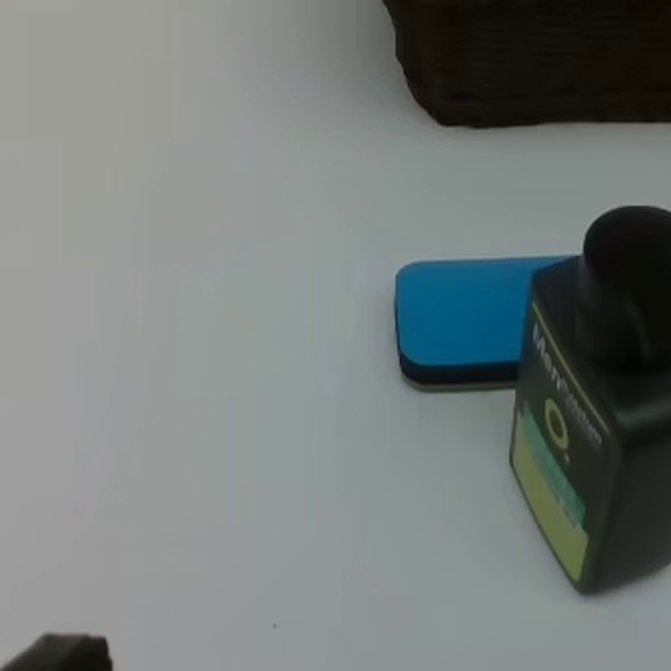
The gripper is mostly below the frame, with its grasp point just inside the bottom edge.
the dark green pump bottle L/R of the fingertips:
right
the dark basket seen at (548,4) L/R of the fingertips:
right
wrist cam up-down from the gripper's centerline to the dark basket:
up 2.4 cm
the dark green pump bottle ahead of fingertips along the gripper's axis:
19.4 cm
